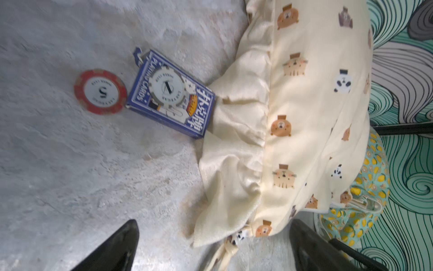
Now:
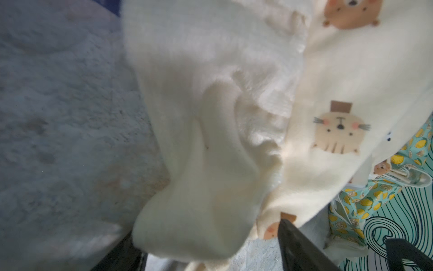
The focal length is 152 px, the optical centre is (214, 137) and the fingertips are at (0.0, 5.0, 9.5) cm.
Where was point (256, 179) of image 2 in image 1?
[248, 201]
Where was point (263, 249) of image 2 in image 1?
[261, 258]
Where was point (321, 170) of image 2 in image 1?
[279, 196]
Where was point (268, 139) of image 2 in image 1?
[253, 182]
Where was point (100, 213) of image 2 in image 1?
[181, 218]
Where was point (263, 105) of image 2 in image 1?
[249, 167]
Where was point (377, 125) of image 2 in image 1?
[299, 174]
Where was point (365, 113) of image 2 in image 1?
[294, 169]
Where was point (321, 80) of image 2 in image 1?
[273, 155]
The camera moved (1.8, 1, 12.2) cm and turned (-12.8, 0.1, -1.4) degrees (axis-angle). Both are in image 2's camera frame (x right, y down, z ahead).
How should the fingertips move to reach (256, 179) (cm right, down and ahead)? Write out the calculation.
In image 1: (248, 201)
Lens distortion: small, but non-square pixels can throw off triangulation
Depth by eye ≈ 8.7 cm
Right of the camera = (x - centre x) * depth / focal length = (256 - 214) * 8.7 / 152 = 2.4 cm
Down from the camera = (y - centre y) * depth / focal length = (179 - 137) * 8.7 / 152 = 2.4 cm
From the fingertips = (right, down, depth) - fingertips = (2.4, 2.4, 8.7) - (0.0, 5.0, 9.5) = (2.4, -2.6, -0.8) cm
If I closed now, would that point be between the fingertips? no
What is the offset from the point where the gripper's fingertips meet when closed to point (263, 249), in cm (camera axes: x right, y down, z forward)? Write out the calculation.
In image 1: (261, 258)
Lens distortion: small, but non-square pixels can throw off triangulation
Depth by eye ≈ 19.9 cm
Right of the camera ≈ 6.5 cm
Down from the camera ≈ 13.8 cm
From the fingertips = (right, down, depth) - fingertips = (6.5, 13.8, 19.9) - (0.0, 5.0, 9.5) = (6.5, 8.8, 10.4) cm
If I closed now, would that point be between the fingertips? no
